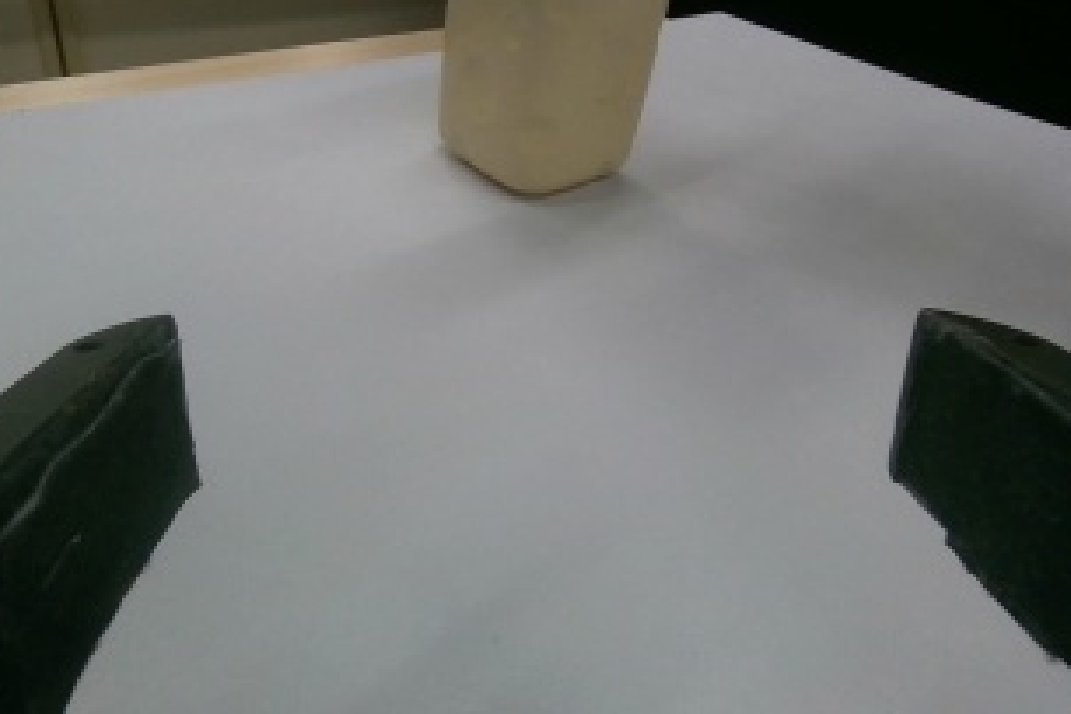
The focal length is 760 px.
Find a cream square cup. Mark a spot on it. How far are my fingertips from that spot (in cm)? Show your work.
Where the fingertips would meet: at (531, 345), depth ≈ 11.4 cm
Cream square cup: at (551, 19), depth ≈ 31.0 cm
Forward = object depth − fingertip depth = 31.0 − 11.4 = 19.6 cm
Right of the fingertips ≈ 2.5 cm
Down from the fingertips ≈ -12.0 cm
Total distance = √(forward² + right² + down²) = √(19.6² + 2.5² + (-12.0)²) = 23.1 cm
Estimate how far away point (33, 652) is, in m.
0.065
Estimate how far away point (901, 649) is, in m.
0.189
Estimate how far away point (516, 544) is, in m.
0.203
